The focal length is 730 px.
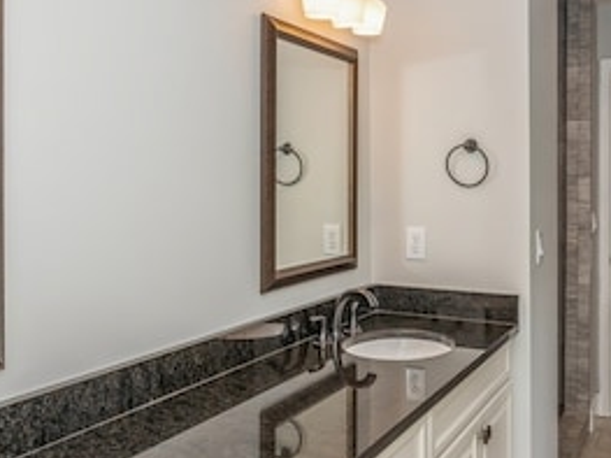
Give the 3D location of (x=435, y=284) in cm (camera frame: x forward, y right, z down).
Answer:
(274, 49, 20)

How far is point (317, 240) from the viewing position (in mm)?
2436

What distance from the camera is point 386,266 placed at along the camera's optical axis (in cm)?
284

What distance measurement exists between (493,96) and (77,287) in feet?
5.47

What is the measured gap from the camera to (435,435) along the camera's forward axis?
1851mm

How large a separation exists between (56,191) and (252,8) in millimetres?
874

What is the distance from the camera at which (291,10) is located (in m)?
2.24

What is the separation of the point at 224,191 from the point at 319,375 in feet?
1.81

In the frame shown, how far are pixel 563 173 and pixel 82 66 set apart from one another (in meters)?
3.01

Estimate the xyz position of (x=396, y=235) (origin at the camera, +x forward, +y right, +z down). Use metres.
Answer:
(2.80, 0.35, 0.02)

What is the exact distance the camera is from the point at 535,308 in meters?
2.68

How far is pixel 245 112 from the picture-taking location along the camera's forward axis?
2042mm

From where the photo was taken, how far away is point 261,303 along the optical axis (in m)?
2.15

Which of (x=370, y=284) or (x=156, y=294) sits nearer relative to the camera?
(x=156, y=294)

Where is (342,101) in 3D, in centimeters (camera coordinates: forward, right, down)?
(259, 13, -46)

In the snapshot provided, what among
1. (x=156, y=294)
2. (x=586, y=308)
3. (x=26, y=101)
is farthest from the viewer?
(x=586, y=308)

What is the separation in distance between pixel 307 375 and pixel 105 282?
24.9 inches

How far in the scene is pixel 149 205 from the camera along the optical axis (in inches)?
67.3

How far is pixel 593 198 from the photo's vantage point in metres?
4.09

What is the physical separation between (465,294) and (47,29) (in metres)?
1.75

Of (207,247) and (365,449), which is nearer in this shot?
(365,449)

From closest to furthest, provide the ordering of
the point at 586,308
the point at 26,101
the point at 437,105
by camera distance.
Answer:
the point at 26,101
the point at 437,105
the point at 586,308
